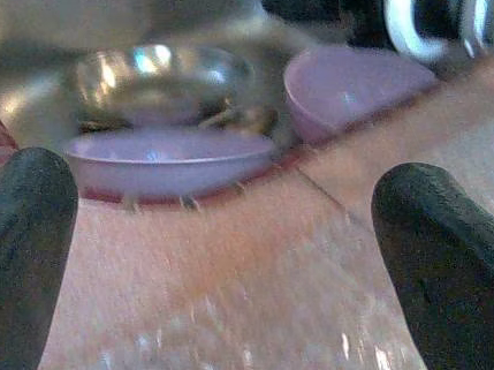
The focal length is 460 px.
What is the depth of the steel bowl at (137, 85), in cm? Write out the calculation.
Physical size ≈ 18.3 cm
Edge pixels: (76, 89), (246, 80)
Size in the image = √((246 - 76)² + (89 - 80)²) = 170 px
Depth = focal length × physical size / size in the image = 460 × 18.3 / 170 = 49.5 cm
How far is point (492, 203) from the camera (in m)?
0.186
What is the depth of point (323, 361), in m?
0.136
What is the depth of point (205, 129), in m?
0.411
